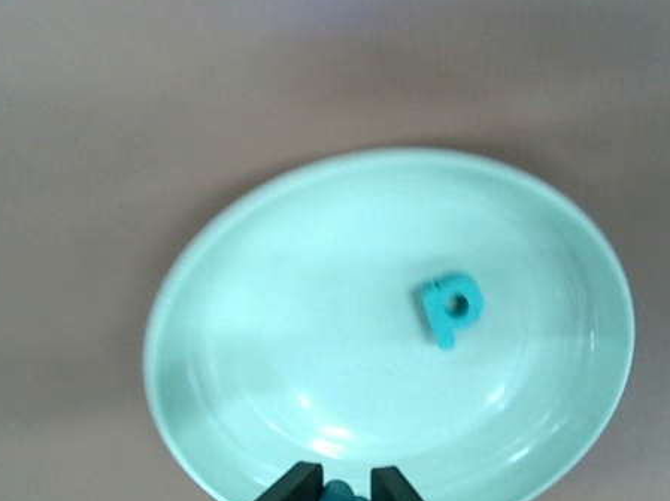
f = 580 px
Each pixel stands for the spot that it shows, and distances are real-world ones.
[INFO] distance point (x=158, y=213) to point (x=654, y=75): 0.192 meters
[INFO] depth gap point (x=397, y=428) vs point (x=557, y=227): 0.055 meters
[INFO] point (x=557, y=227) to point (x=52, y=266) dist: 0.196 meters
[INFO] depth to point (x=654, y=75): 0.206 meters
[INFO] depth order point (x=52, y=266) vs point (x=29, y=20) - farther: point (x=52, y=266)
